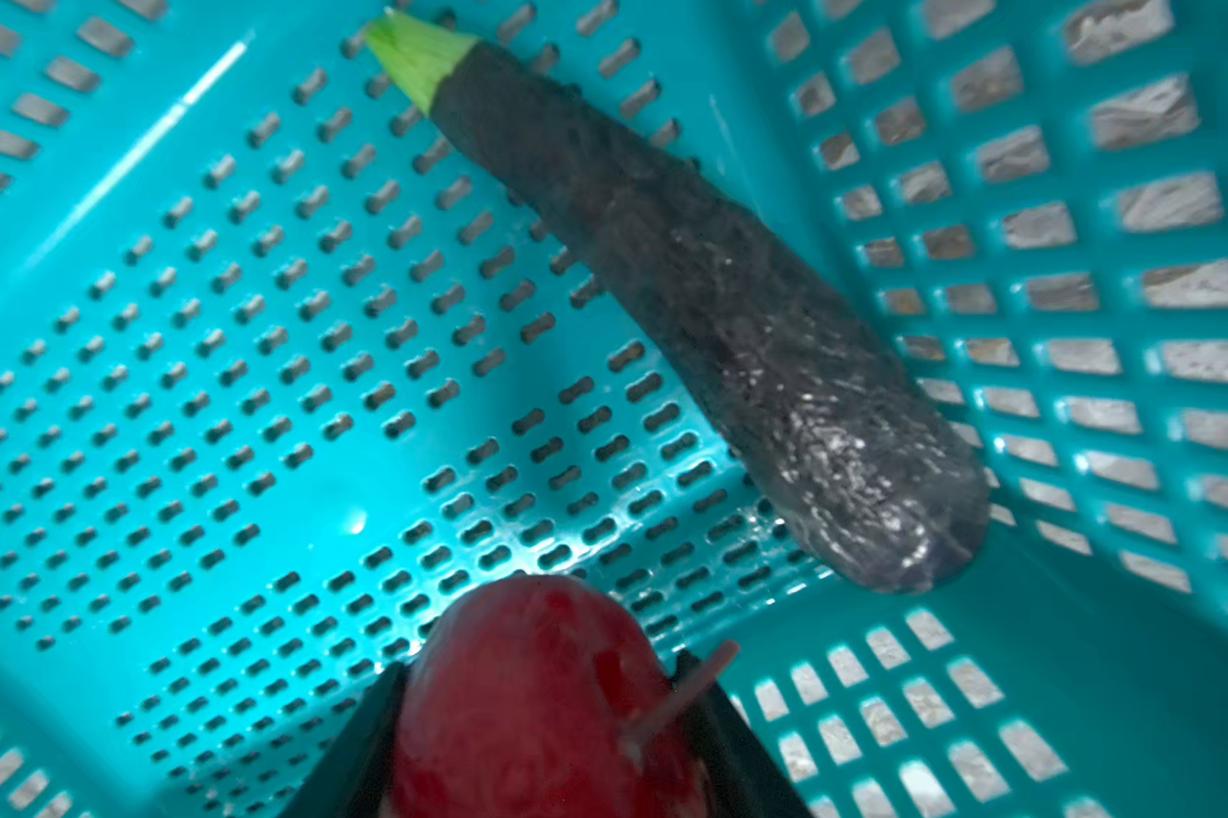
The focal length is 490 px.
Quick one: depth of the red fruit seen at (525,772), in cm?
I'd say 6.3 cm.

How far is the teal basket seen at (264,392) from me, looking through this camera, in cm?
The camera is 13.7 cm from the teal basket seen at (264,392).

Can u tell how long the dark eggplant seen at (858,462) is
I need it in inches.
It measures roughly 5.3 in.

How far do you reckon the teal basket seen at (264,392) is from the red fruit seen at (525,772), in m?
It comes to 0.117 m.

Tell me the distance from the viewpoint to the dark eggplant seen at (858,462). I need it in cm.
Maybe 9.3 cm.

